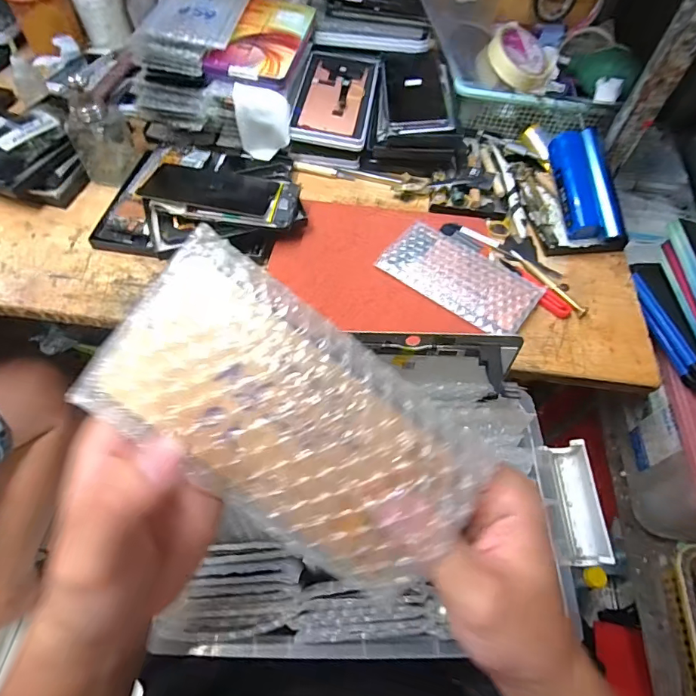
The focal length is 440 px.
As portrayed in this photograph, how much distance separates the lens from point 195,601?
0.971 ft

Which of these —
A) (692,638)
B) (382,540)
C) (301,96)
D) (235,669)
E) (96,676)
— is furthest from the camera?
(301,96)

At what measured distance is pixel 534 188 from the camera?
1.930ft

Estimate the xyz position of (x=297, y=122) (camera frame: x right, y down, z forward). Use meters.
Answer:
(-0.064, -0.283, 0.558)

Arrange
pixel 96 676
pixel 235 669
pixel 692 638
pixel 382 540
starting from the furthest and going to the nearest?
pixel 692 638 → pixel 235 669 → pixel 96 676 → pixel 382 540

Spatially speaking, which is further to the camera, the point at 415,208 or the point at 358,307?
the point at 415,208

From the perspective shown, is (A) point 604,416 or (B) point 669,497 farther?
(A) point 604,416

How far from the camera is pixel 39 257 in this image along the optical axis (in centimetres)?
50.1

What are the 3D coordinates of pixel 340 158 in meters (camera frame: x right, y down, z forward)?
(-0.010, -0.254, 0.594)

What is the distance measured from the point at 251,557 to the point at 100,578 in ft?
0.520

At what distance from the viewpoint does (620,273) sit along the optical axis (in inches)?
20.42

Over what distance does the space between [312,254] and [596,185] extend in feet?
1.147

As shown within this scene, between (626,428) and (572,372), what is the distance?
0.199 m

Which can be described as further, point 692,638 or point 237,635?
point 692,638

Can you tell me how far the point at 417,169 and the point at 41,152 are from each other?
463 mm

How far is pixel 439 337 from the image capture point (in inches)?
13.07

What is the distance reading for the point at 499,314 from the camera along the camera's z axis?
46.5cm

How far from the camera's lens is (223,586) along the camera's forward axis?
11.84 inches

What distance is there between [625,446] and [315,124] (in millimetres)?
574

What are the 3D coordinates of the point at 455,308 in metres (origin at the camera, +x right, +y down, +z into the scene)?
(0.115, -0.042, 0.474)

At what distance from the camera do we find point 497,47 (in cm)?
60.9

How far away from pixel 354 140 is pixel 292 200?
127 mm

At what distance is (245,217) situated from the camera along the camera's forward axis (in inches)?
19.52
